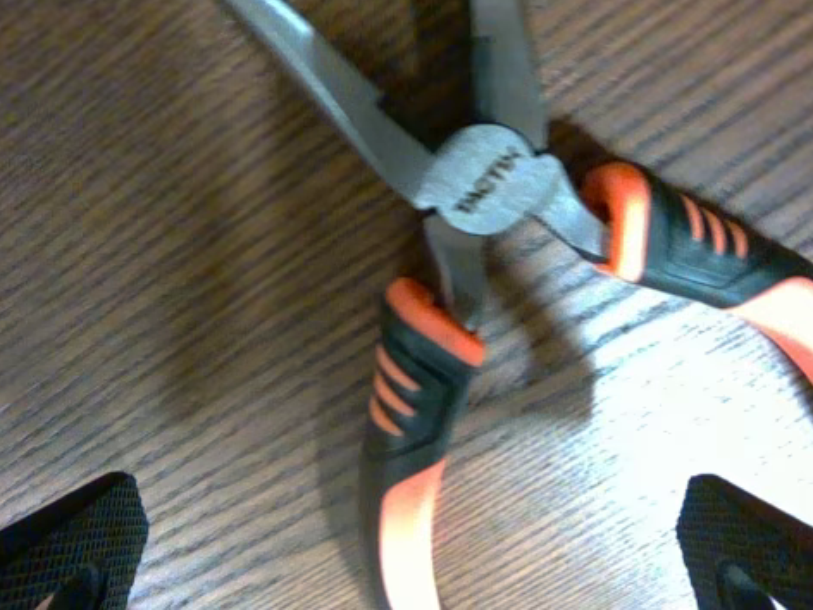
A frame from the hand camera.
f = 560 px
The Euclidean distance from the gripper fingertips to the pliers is 5.5 cm.
